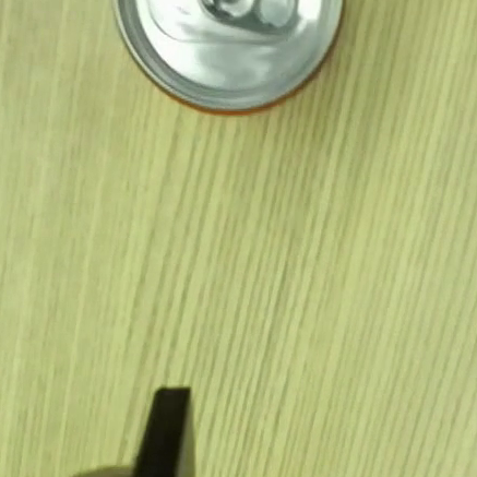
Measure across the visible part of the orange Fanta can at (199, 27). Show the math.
Actual size ≈ 5.3 cm
Edges: (119, 27), (337, 27)
Size in the image = 337 − 119 = 218 px
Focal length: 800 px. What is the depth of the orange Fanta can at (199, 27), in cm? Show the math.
Depth = focal length × actual size ÷ size in the image = 800 × 5.3 ÷ 218 = 19.4 cm
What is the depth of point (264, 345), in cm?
31.8
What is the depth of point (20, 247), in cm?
30.9
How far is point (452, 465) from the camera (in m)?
0.331
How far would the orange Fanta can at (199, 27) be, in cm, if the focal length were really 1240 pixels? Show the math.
Depth = focal length × actual size ÷ size in the image = 1240 × 5.3 ÷ 218 = 30.1 cm
